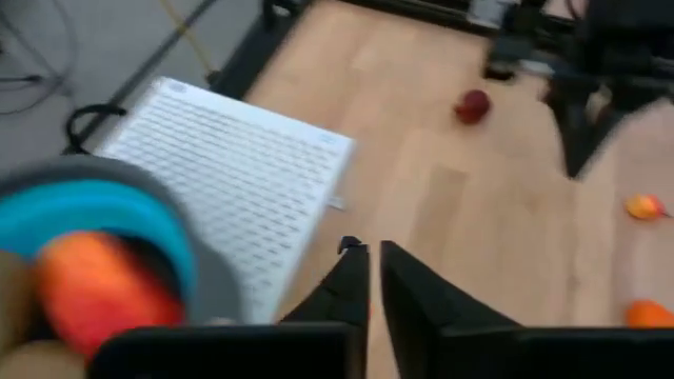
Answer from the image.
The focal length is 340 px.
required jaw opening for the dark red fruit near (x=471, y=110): 5 cm
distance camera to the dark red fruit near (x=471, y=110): 47 cm
